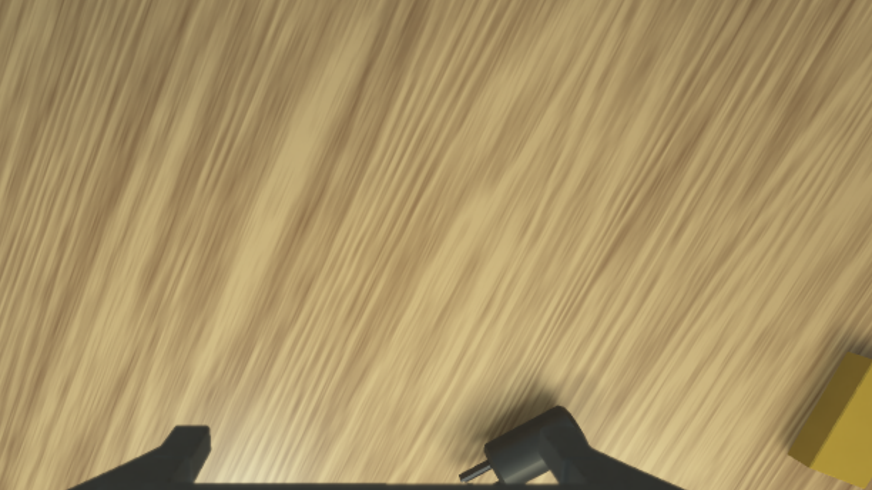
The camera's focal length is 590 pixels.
[request] What offset, measured in the gripper's frame, separates the fingertips from the charger at [520, 449]? A rough figure will do.
[reply] 7 centimetres to the right, 5 centimetres down, 10 centimetres forward
[request] If the gripper were to line up with the block at [858, 419], would it shift left or right?
[reply] Right
[request] Euclidean distance, fingertips → point [19, 430]? A rough figure will do.
[reply] 24 centimetres
[request] Point [694, 269] vs. point [666, 0] — which is nearer the gripper?
[reply] Point [694, 269]
